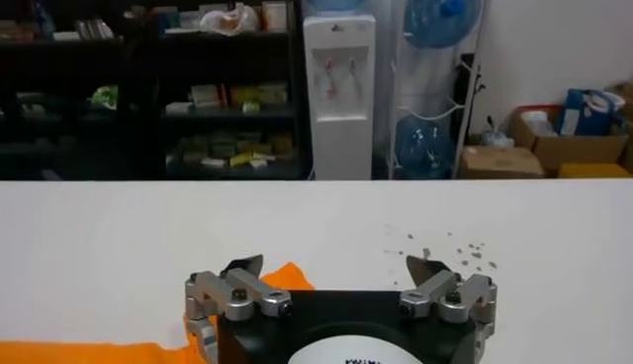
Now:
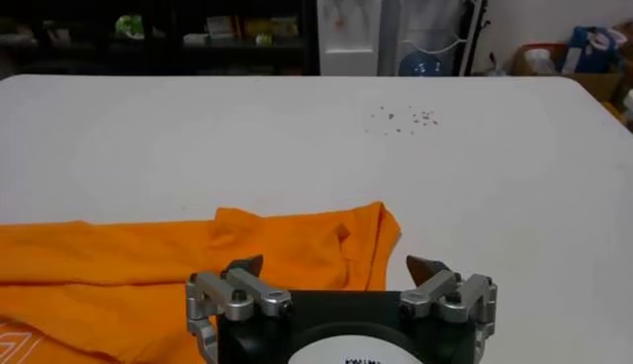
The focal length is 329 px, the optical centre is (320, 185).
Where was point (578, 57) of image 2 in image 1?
[577, 119]
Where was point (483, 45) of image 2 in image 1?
[478, 108]
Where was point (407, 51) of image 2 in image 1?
[402, 116]
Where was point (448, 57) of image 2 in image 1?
[445, 122]
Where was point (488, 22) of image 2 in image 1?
[482, 86]
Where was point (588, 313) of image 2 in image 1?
out of view
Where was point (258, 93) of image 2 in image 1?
[240, 211]
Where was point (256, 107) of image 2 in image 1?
[237, 236]
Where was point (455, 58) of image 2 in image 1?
[452, 122]
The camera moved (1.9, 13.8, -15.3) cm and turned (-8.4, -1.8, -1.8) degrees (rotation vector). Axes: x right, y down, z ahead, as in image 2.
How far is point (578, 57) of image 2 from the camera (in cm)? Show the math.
Match in image 1: (577, 119)
Lens distortion: small
With the camera's turn undone = (577, 119) rotated by (8.4, 1.8, 1.8) degrees = (608, 73)
Shift in x = 608 - 578 = 30 px
Pixels from centre = 608 - 320 = 288 px
Depth = (focal length * move right - pixels from centre * move ahead) / shift = (329 * 1.9 - 288 * (-15.3)) / 30 = (625.1 - (-4406.4)) / 30 = 5031.5 / 30 = 167.7 cm
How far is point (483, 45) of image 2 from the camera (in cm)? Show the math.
Match in image 1: (478, 108)
Lens distortion: small
With the camera's turn undone = (478, 108) rotated by (8.4, 1.8, 1.8) degrees = (502, 59)
Shift in x = 502 - 483 = 19 px
Pixels from centre = 502 - 320 = 182 px
Depth = (focal length * move right - pixels from centre * move ahead) / shift = (329 * 1.9 - 182 * (-15.3)) / 19 = (625.1 - (-2784.6)) / 19 = 3409.7 / 19 = 179.5 cm
